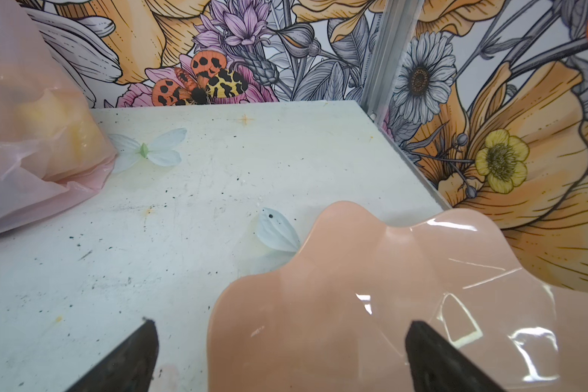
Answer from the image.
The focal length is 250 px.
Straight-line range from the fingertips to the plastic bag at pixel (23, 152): 25.8 centimetres.
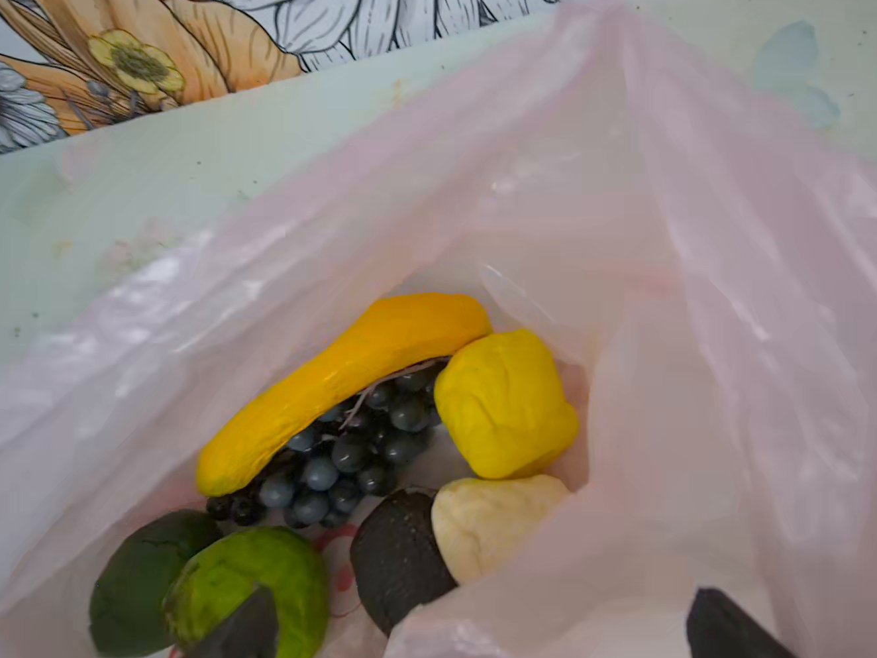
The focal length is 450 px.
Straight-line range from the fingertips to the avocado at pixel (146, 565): 24.4 centimetres.
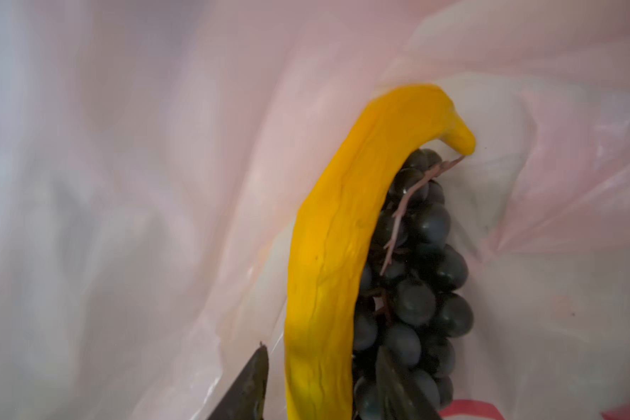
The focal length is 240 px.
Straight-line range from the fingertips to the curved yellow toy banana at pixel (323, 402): 1.4 centimetres.
